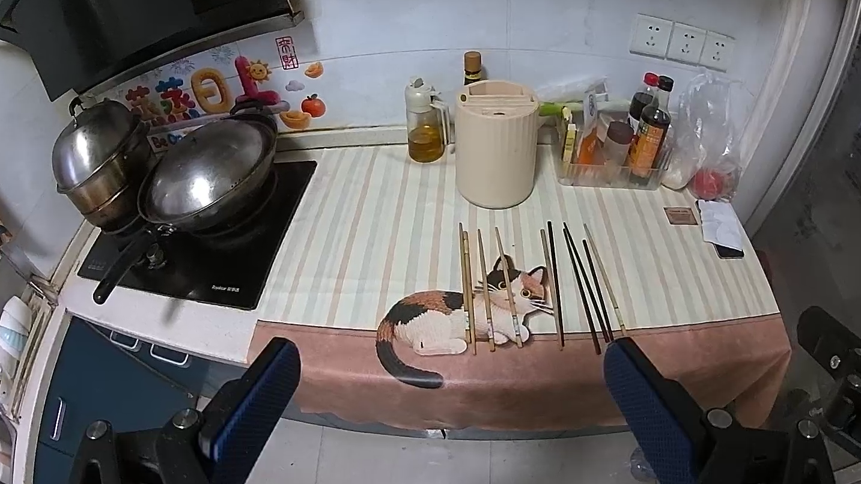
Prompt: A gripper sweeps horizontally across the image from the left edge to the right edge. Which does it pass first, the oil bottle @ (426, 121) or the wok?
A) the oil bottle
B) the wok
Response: B)

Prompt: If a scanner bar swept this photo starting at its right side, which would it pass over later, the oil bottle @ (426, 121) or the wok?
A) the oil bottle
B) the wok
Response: B)

